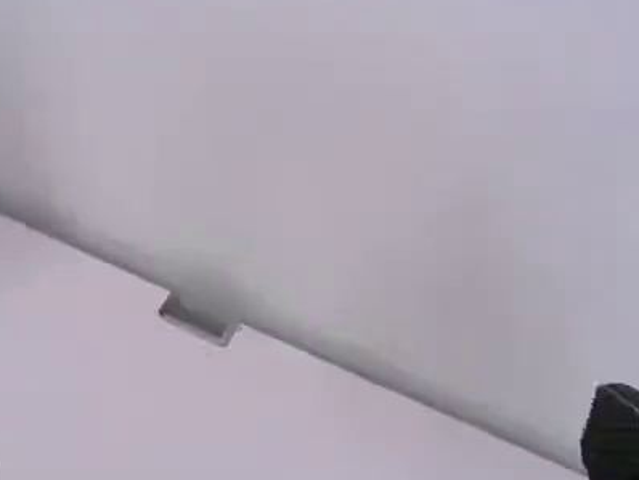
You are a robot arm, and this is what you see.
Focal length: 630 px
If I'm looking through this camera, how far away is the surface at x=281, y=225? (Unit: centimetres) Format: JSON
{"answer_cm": 50.9}
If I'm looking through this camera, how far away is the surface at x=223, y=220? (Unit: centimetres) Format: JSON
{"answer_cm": 52.3}
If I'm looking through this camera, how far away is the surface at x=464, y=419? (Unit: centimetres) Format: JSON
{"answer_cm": 57.2}
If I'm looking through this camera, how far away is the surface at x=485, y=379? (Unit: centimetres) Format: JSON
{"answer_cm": 54.0}
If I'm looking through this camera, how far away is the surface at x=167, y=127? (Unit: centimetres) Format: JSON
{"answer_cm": 48.6}
